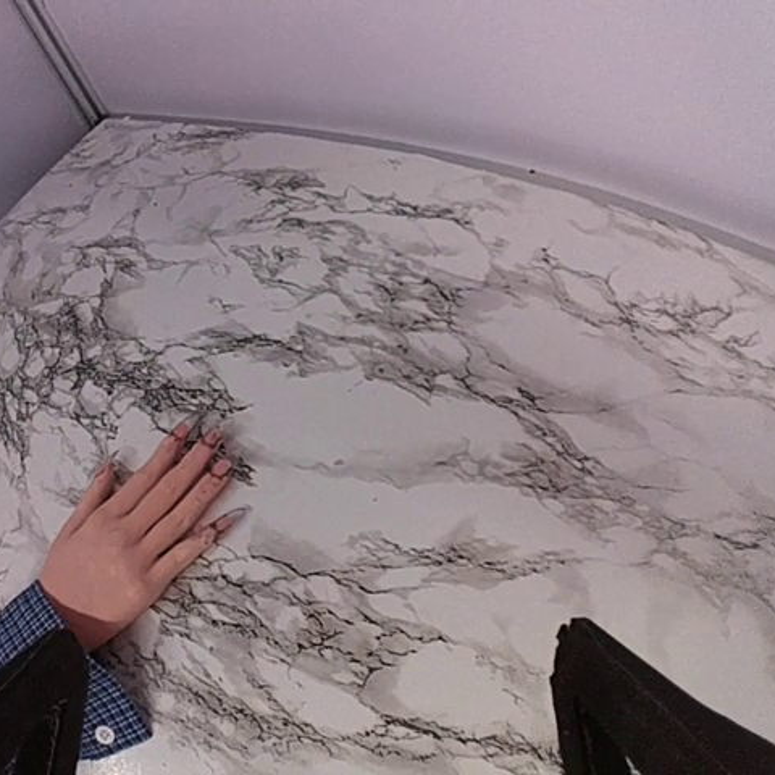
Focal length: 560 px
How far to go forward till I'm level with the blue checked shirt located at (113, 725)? Something like 94 millimeters.
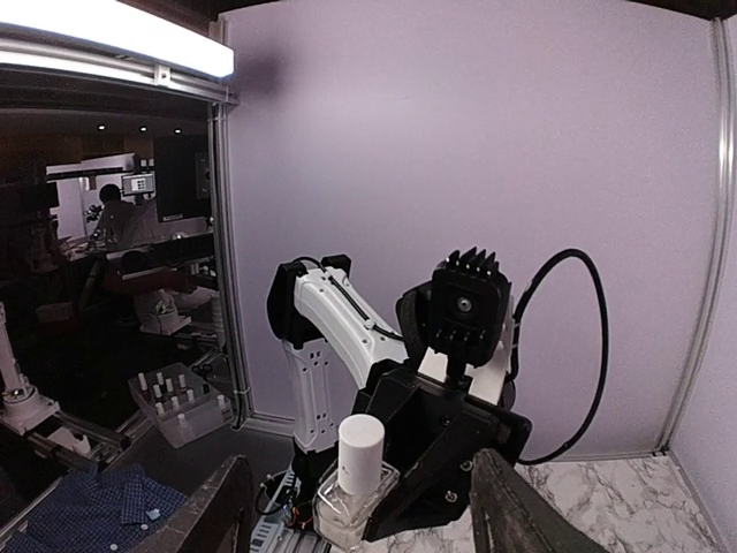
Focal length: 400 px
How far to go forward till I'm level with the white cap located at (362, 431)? Something like 30 millimeters.
